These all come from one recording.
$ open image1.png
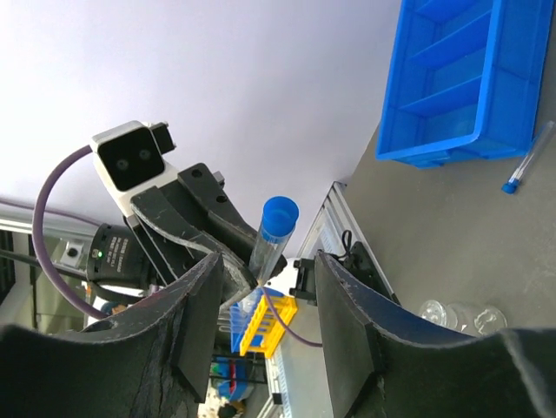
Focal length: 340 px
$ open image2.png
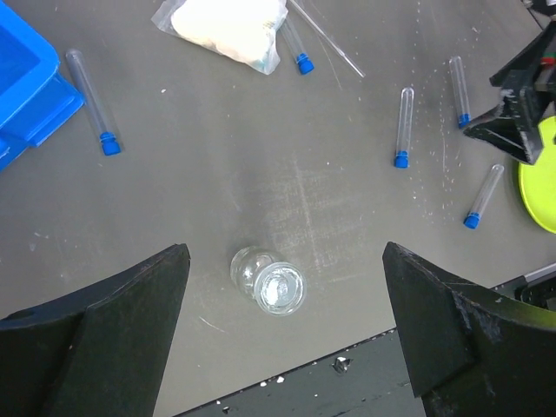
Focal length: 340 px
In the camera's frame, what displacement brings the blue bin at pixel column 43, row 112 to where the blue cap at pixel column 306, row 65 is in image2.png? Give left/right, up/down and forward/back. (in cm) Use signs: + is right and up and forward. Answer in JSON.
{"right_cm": 19.5, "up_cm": 7.0, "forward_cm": 8.8}
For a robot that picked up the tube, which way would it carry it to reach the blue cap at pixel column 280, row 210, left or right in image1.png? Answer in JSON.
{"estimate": "left"}
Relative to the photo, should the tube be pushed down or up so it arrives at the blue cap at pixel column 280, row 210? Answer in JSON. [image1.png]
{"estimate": "down"}
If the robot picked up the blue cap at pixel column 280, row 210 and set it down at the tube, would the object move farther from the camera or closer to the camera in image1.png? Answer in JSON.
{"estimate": "farther"}
